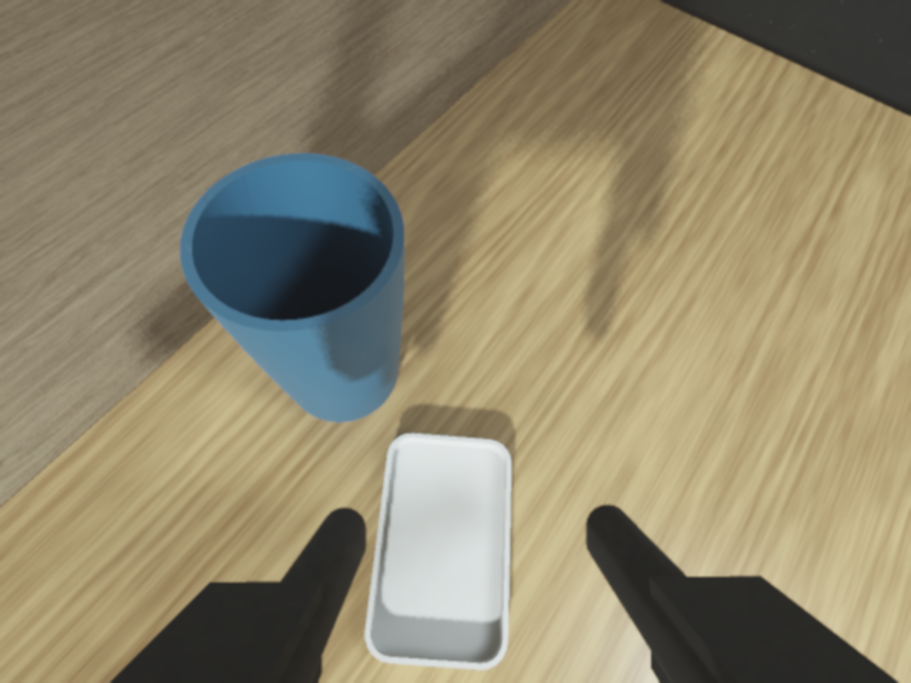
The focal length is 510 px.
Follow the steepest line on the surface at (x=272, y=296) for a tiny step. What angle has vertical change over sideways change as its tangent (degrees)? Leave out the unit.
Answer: 86
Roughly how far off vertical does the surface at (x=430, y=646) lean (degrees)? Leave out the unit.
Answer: 90
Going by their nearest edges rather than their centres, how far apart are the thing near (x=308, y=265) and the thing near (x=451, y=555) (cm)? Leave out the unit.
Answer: 1.8
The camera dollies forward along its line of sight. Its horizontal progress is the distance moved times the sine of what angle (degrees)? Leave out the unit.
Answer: 26
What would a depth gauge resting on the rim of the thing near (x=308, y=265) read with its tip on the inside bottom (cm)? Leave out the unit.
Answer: 9.9
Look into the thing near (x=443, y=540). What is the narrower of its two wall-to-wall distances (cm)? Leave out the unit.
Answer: 4.9
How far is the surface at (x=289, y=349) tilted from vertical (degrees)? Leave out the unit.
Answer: 2
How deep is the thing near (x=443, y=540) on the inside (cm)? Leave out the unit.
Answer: 0.8
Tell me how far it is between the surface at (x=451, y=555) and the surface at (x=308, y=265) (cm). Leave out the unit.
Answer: 13.2
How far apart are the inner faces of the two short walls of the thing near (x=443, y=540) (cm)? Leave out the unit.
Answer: 8.1
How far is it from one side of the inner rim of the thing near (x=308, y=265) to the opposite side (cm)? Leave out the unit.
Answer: 5.8
